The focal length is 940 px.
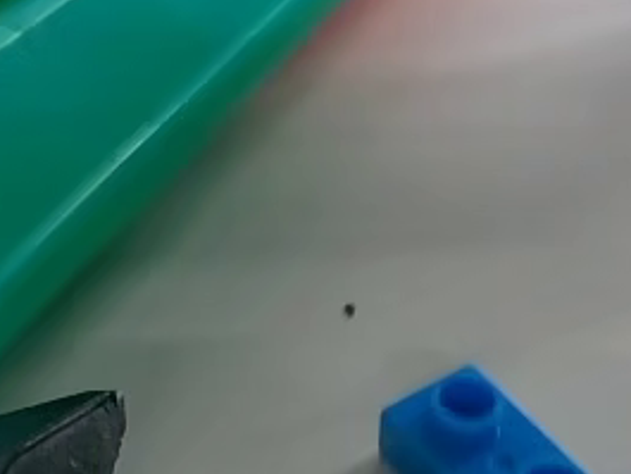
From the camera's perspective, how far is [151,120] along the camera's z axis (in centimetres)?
14.3

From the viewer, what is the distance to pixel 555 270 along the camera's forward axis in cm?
15.5

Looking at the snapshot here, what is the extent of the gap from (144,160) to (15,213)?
0.075ft

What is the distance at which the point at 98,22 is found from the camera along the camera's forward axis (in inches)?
5.65

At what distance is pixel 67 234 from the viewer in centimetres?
12.9

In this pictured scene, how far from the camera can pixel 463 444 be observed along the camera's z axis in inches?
4.68

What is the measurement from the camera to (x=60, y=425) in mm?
87

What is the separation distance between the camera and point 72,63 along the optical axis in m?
0.14

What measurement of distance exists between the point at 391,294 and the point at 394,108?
0.06 m

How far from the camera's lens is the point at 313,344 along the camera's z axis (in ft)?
0.48

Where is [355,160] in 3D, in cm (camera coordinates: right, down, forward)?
(0.8, -1.4, 18.3)

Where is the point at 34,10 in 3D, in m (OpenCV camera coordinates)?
(-0.039, -0.031, 0.137)

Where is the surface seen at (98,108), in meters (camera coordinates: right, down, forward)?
(-0.030, -0.018, 0.138)

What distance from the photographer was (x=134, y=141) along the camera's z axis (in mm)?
140
